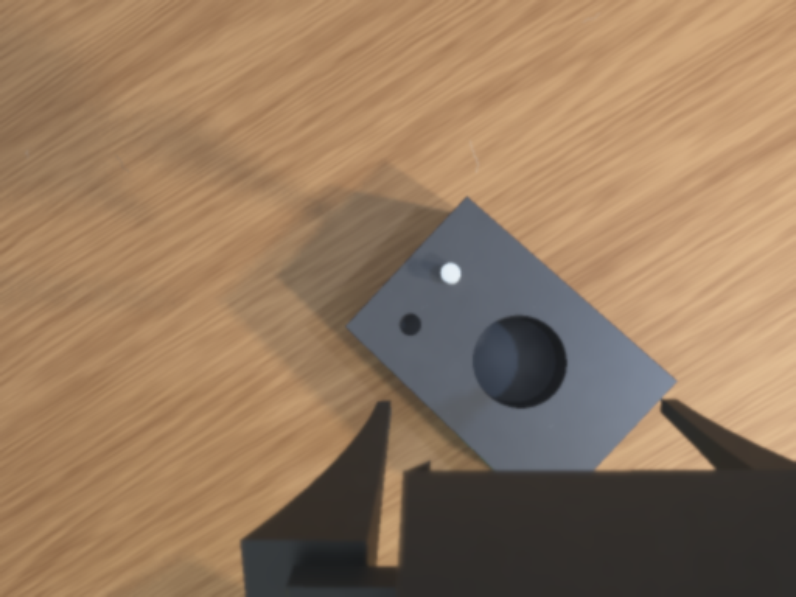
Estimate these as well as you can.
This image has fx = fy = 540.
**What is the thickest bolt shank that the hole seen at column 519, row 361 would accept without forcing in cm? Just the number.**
4

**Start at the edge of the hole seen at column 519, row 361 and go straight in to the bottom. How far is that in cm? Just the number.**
3

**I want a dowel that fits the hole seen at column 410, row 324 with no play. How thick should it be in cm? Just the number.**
1

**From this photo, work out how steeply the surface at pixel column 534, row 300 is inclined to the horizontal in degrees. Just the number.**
0

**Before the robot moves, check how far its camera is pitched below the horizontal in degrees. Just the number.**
82

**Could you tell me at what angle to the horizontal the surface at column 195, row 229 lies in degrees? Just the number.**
0

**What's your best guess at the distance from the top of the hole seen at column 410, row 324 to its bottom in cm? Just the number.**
1

